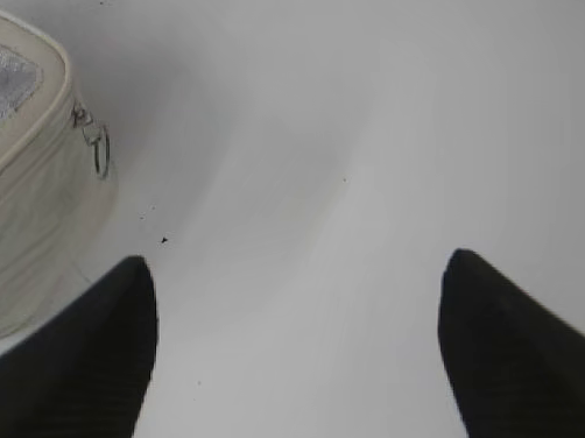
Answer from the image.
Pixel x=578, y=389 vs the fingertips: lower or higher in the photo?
Pixel x=578, y=389 is lower in the photo.
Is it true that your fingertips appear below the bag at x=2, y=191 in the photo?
Yes.
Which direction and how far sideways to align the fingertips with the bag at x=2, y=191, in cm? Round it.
About 12 centimeters left, I think.
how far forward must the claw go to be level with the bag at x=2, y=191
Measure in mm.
112 millimeters from the fingertips.
